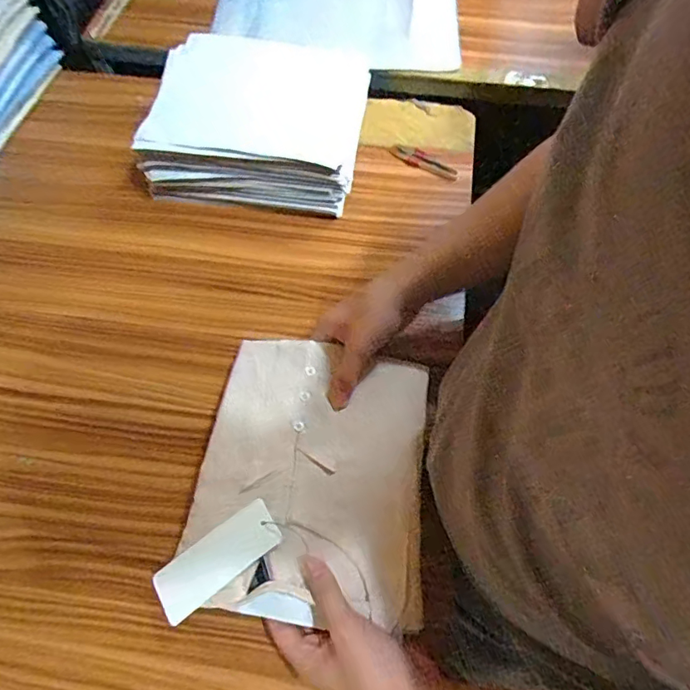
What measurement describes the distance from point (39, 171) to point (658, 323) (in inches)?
30.00

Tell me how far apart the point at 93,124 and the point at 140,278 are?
0.291 m

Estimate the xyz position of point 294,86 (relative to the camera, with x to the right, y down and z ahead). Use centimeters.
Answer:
(-8.0, -41.3, 80.9)

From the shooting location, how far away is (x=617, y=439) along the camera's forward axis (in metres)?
0.212

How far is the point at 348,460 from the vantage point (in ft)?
1.568

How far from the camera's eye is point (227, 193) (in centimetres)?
64.3

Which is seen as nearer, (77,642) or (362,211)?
(77,642)

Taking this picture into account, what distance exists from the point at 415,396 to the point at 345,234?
0.801ft

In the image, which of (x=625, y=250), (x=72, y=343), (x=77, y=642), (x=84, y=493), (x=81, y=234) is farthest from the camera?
(x=81, y=234)

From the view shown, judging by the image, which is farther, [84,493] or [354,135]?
[354,135]

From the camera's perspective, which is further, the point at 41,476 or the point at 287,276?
the point at 287,276

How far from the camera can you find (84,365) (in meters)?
0.567

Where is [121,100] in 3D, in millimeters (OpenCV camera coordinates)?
(-332, -364, 752)

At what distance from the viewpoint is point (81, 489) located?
508mm

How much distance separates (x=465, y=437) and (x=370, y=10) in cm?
80.0

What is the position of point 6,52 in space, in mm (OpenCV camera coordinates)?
(-456, -393, 681)

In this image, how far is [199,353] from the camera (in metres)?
0.572

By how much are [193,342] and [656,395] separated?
485 mm

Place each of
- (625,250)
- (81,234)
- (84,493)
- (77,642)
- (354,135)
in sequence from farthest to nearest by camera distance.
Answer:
1. (354,135)
2. (81,234)
3. (84,493)
4. (77,642)
5. (625,250)

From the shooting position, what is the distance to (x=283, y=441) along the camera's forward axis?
1.590 ft

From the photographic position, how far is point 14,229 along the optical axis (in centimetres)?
65.2

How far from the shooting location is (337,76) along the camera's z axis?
83.6 centimetres

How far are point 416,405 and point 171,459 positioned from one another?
0.842 ft
